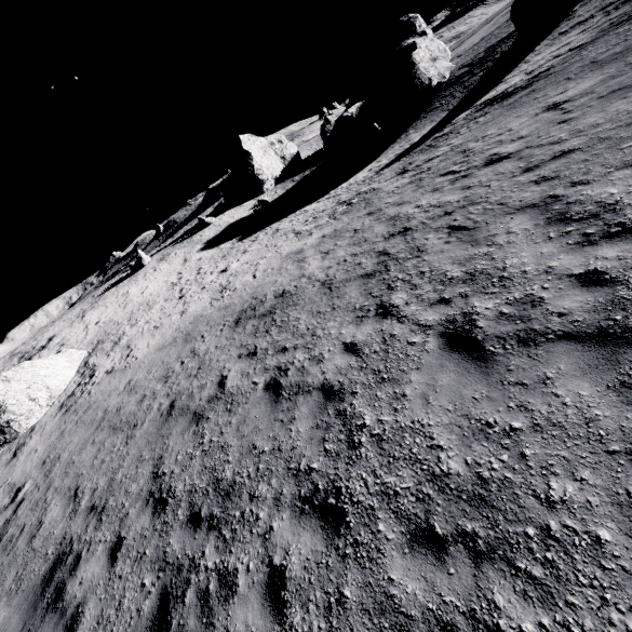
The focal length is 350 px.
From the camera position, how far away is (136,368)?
583 inches

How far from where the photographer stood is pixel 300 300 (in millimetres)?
10895

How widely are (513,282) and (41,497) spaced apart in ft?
43.7

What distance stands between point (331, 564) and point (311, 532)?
522mm

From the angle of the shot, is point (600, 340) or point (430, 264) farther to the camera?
point (430, 264)

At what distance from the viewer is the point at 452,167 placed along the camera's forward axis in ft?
42.3

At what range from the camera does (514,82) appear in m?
19.6

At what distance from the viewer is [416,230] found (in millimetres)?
9934

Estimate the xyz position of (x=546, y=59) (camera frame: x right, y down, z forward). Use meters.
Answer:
(12.57, -14.03, 18.74)

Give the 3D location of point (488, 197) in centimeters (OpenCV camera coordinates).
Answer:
(442, -306, 881)

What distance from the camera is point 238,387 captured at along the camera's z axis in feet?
28.4

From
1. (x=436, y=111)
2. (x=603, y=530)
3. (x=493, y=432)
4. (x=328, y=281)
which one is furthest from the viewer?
(x=436, y=111)

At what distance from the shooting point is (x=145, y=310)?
23.3 m

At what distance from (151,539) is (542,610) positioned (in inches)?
237

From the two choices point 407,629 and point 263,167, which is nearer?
point 407,629

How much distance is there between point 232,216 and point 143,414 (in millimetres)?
35003

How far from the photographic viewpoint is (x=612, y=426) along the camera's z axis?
3403 millimetres

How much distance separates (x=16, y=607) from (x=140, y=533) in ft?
10.5

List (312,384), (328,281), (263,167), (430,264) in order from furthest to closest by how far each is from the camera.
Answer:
(263,167), (328,281), (430,264), (312,384)

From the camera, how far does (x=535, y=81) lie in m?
16.1

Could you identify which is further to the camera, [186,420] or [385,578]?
[186,420]

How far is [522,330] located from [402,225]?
684cm

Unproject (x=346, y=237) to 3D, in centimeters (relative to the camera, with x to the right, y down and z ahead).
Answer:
(121, -319, 1386)
